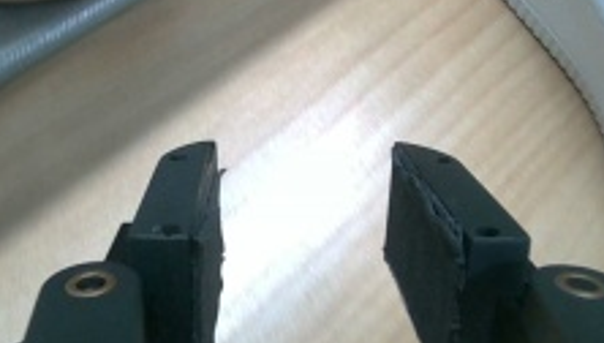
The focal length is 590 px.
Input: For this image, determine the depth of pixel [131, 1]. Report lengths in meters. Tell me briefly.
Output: Pixel [131, 1] appears at a camera distance of 0.203m.
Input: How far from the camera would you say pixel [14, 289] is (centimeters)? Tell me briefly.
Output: From the viewpoint of this photo, pixel [14, 289] is 15.0cm away.
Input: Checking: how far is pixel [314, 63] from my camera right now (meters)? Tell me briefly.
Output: The distance between the lens and pixel [314, 63] is 0.205m.
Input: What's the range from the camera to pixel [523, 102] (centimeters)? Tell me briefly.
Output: The distance from the camera to pixel [523, 102] is 21.1cm.
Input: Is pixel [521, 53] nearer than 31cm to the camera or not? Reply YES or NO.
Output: YES
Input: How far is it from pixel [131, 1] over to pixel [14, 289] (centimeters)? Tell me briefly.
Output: The vector from pixel [131, 1] to pixel [14, 289] has a length of 10.6cm.
